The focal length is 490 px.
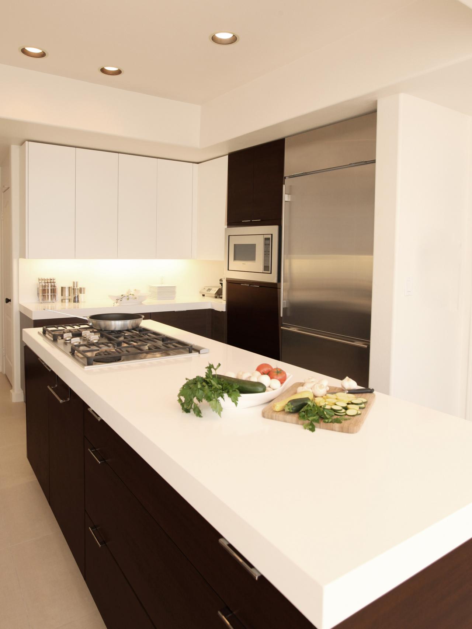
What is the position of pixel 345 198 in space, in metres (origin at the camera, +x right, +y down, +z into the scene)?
(0.75, -0.79, 3.38)

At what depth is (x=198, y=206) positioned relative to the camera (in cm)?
518

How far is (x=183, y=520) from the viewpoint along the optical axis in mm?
1226

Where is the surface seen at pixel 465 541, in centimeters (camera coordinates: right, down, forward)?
(47, 46, 100)

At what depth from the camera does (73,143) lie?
4.29 meters

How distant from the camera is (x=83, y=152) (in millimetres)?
4457

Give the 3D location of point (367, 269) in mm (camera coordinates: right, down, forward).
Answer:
(862, -297, 3242)

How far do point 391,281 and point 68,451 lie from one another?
202cm

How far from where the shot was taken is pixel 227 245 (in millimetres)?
4719

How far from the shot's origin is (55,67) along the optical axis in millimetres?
3551

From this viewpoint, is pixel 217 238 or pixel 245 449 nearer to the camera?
pixel 245 449

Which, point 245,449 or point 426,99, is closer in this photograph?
point 245,449

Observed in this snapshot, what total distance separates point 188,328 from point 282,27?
285 cm

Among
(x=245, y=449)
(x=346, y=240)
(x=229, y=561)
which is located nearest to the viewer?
(x=229, y=561)

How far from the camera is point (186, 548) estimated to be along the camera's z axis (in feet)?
3.98

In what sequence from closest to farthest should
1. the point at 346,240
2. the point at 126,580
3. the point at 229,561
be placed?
the point at 229,561
the point at 126,580
the point at 346,240

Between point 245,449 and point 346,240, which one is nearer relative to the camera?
point 245,449

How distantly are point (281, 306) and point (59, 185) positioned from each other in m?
2.23

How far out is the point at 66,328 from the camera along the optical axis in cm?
282

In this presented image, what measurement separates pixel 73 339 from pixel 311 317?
6.18ft

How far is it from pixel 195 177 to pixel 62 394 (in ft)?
11.2

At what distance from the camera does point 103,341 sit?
2.51 metres

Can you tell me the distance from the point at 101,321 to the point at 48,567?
3.95ft
